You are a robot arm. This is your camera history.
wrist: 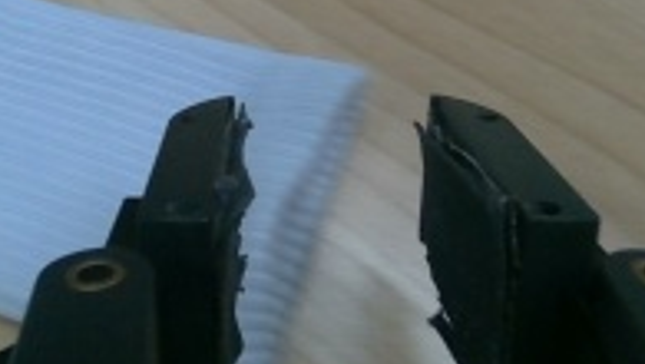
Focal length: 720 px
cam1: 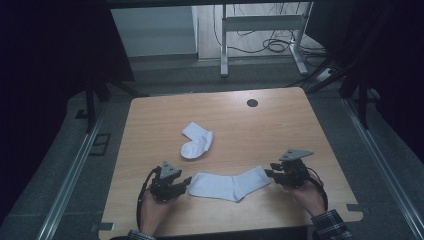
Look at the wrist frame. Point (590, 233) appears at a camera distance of 7.5 centimeters.
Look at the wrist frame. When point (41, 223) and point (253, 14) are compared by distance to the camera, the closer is point (41, 223).
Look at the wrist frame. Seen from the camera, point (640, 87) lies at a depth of 16.2 centimeters.
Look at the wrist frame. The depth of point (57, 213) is 14.7 centimeters.
